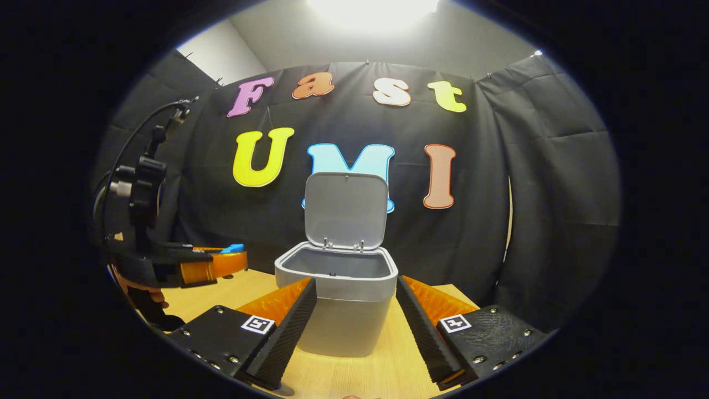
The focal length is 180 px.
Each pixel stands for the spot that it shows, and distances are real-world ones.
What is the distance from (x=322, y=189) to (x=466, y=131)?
74.5 cm

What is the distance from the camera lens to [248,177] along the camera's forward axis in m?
0.63

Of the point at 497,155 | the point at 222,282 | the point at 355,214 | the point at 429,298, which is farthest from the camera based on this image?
the point at 497,155

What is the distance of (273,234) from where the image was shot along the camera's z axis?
25.92 inches

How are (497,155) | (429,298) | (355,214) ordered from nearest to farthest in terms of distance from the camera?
(429,298), (355,214), (497,155)

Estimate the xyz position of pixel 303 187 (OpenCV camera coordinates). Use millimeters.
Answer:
(-204, -76, 651)

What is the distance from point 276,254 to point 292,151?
49.7 cm

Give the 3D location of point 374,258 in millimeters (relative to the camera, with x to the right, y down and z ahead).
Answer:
(43, 151, 417)

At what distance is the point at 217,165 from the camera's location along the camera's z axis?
0.63 m

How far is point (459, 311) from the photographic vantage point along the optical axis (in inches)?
3.01

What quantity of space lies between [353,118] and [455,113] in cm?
50.8

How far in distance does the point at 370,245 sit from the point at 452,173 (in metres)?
0.52

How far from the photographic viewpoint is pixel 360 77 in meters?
0.68

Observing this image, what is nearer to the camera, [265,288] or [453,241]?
[265,288]

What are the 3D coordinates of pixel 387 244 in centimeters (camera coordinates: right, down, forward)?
(12.0, 17.5, 66.9)

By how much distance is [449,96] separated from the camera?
659mm

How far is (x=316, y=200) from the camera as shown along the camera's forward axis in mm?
397

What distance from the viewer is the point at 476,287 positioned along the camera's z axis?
0.66 m

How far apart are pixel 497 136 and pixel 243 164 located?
1.22m

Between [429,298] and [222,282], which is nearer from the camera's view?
[429,298]

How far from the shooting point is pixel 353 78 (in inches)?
26.55

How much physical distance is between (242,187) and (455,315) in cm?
81.1
